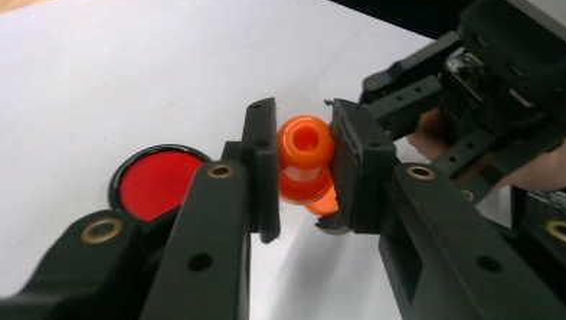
Give the depth of the spot at pixel 504,212 relative to the camera. Use inches. Just the number. 9.9
The spot at pixel 500,198 is how far from the camera, in inches? Just the number. 10.3
Estimate depth: the spot at pixel 245,90. Use inches. Just the number. 11.5
Taking the spot at pixel 530,123 as the reference, how far behind it is the spot at pixel 193,46 in depth, in inches? Just the number. 7.5
